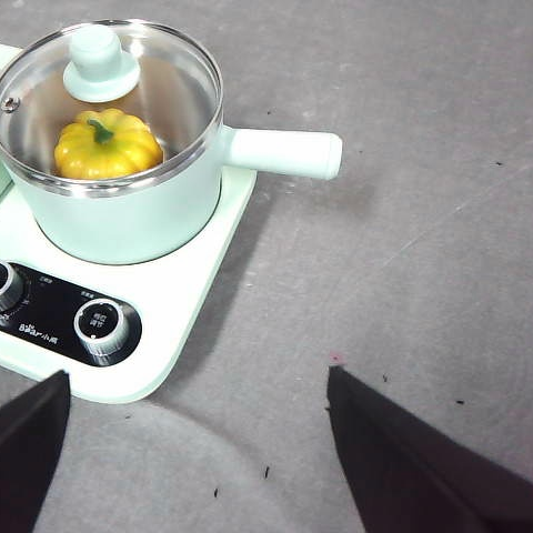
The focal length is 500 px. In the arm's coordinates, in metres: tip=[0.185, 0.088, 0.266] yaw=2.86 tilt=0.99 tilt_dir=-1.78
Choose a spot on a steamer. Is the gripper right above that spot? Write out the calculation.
Steamer: pixel (133, 217)
Where the gripper would land: (235, 532)
Offset right in the picture ≈ -0.054 m
Offset up in the picture ≈ 0.165 m
Picture right, in the arm's axes = (cos(yaw), sin(yaw)) = (cos(2.86), sin(2.86)) = (-0.961, 0.278)
Picture up, in the arm's axes = (-sin(yaw), cos(yaw)) = (-0.278, -0.961)
Move = offset right × picture right + offset up × picture up = -0.054 × (-0.961, 0.278) + 0.165 × (-0.278, -0.961) = (0.006, -0.174) m
Goal = tip + move = (0.185, 0.088) + (0.006, -0.174) = (0.191, -0.086) m
Length of the move = √(0.006² + (-0.174)²) = 0.174 m
Lined up (within 0.02 m)? 0.174 ≥ 0.02, so no
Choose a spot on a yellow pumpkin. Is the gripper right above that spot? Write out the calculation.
Yellow pumpkin: pixel (108, 146)
Where the gripper would land: (235, 532)
Offset right in the picture ≈ -0.078 m
Offset up in the picture ≈ 0.234 m
Picture right, in the arm's axes = (cos(yaw), sin(yaw)) = (cos(2.86), sin(2.86)) = (-0.961, 0.278)
Picture up, in the arm's axes = (-sin(yaw), cos(yaw)) = (-0.278, -0.961)
Move = offset right × picture right + offset up × picture up = -0.078 × (-0.961, 0.278) + 0.234 × (-0.278, -0.961) = (0.010, -0.247) m
Goal = tip + move = (0.185, 0.088) + (0.010, -0.247) = (0.195, -0.159) m
Length of the move = √(0.010² + (-0.247)²) = 0.247 m
Lined up (within 0.02 m)? 0.247 ≥ 0.02, so no
